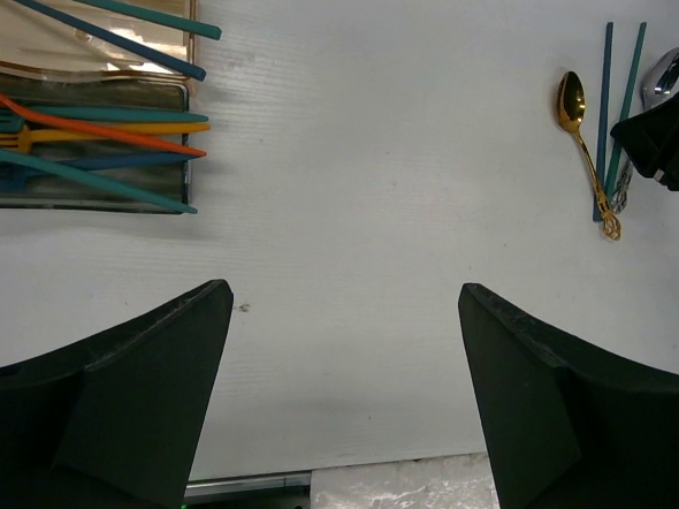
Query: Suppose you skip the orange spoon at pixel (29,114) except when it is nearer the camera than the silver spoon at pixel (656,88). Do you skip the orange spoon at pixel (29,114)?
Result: No
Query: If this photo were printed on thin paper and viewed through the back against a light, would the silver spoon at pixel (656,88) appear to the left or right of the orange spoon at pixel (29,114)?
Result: Left
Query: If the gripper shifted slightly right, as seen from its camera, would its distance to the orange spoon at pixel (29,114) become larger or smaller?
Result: Larger
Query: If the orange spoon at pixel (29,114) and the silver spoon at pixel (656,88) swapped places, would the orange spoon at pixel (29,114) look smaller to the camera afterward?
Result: Yes
